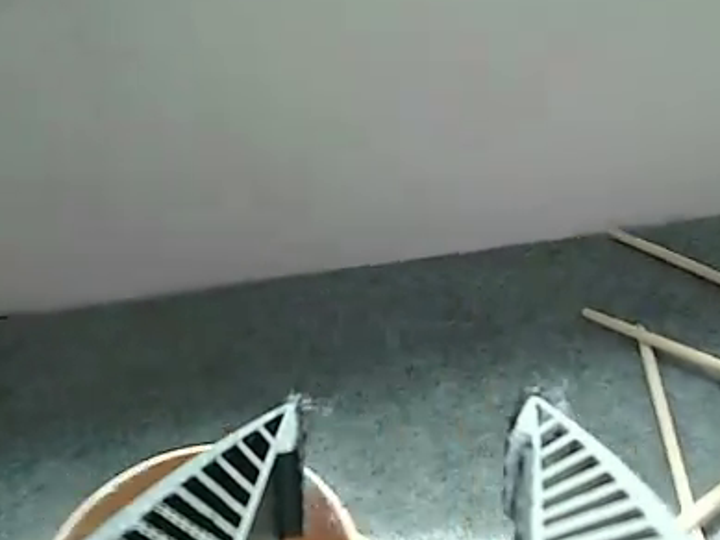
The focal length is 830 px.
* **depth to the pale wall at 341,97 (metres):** 0.459
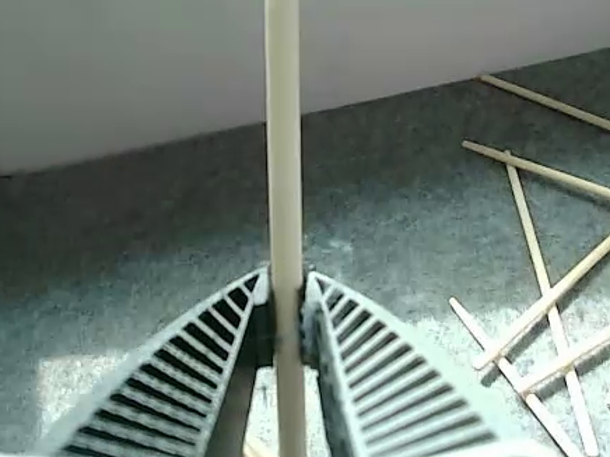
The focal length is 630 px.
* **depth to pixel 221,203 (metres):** 0.471
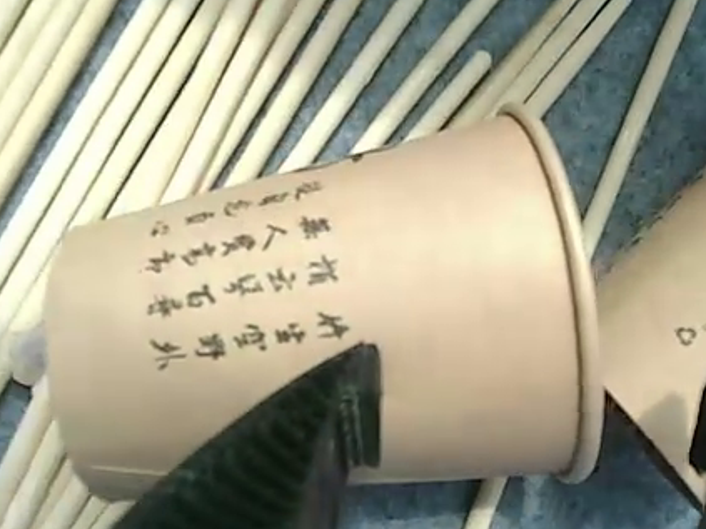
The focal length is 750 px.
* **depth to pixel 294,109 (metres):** 0.157
